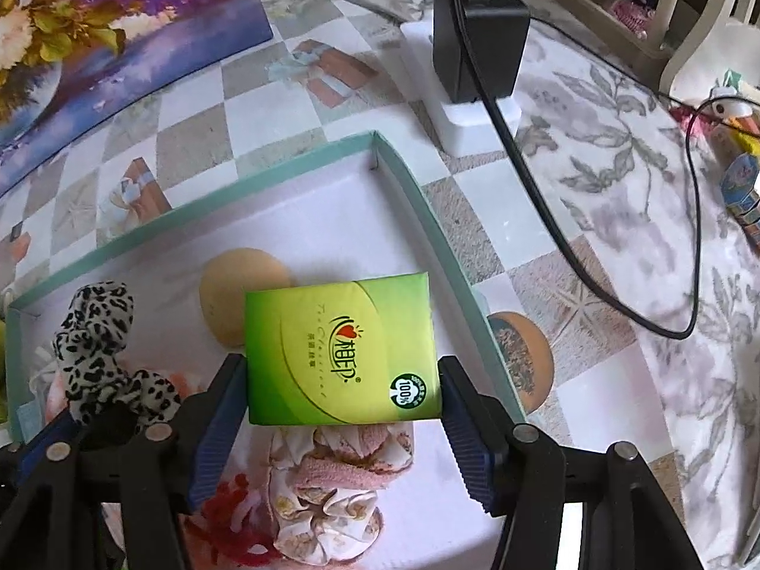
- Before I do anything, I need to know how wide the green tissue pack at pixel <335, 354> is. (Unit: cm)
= 6.0
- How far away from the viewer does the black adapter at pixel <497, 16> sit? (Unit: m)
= 0.129
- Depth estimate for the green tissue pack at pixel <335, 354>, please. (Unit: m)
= 0.109
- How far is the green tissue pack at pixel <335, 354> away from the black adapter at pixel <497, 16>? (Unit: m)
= 0.163
